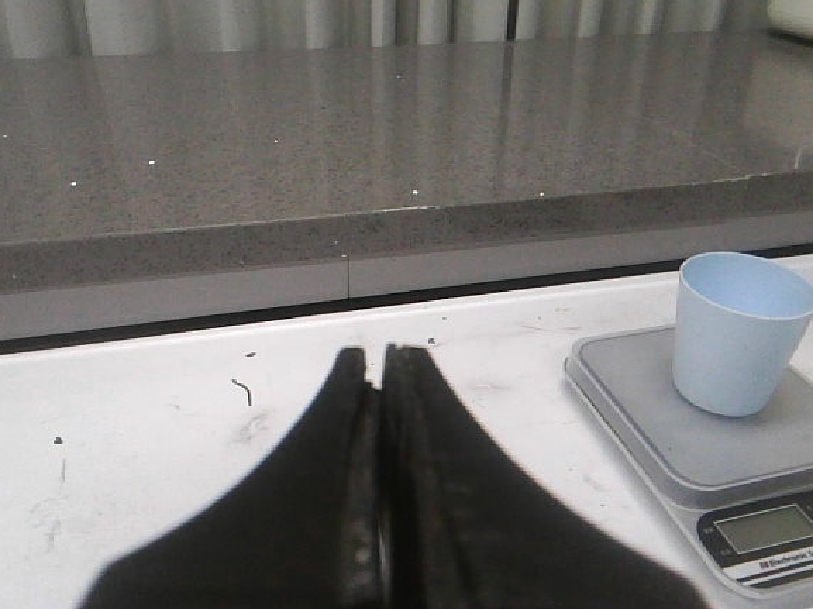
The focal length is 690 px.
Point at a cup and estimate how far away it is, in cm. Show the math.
Pixel: (739, 330)
Opposite edges: (735, 418), (752, 255)
Apparent size = √((752 - 735)² + (418 - 255)²) = 164 px
Actual size ≈ 10.2 cm
Depth = focal length · actual size / apparent size = 690 · 10.2 / 164 = 42.9 cm
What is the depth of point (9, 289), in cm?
53.6
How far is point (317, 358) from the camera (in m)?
0.55
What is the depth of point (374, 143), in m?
0.72
